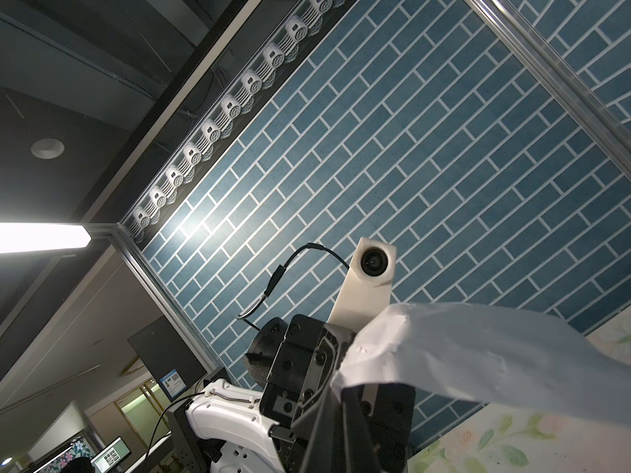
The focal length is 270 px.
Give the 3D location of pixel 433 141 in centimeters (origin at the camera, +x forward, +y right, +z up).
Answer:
(59.1, 27.0, 20.0)

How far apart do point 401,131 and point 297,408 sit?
581mm

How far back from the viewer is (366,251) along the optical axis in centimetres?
21.2

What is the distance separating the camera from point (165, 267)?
78.8 cm

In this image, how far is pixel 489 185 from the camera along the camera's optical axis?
56.6cm

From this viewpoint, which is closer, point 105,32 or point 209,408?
point 209,408

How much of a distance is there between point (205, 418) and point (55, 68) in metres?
2.231

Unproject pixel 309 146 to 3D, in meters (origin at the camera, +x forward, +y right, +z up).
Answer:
(0.662, -0.011, 0.203)

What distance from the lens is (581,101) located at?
19.71 inches

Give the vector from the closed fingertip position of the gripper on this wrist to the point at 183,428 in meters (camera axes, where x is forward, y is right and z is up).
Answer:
(0.269, -0.182, -0.186)

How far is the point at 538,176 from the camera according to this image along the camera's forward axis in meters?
0.541

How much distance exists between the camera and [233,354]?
74.7cm

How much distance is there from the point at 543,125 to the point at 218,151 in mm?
758

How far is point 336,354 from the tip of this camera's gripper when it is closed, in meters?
0.094

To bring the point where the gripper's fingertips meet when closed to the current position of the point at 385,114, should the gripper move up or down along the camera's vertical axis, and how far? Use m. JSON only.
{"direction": "up", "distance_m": 0.317}

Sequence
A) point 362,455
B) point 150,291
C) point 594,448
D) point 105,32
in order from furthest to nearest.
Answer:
point 105,32 > point 150,291 > point 594,448 > point 362,455

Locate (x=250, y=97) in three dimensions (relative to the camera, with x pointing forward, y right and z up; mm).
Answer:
(689, -158, 321)

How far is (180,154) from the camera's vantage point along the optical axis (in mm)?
753

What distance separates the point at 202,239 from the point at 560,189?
2.821 feet

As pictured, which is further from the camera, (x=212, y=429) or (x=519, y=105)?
(x=519, y=105)

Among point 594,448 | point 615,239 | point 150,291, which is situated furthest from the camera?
point 150,291

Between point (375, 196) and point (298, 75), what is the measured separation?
13.07 inches

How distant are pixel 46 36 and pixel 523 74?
7.447 feet

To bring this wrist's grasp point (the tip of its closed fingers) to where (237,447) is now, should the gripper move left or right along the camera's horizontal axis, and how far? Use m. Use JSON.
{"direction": "left", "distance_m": 0.113}

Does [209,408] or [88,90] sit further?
[88,90]

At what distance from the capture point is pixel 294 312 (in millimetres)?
694

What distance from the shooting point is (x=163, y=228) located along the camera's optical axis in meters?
0.784
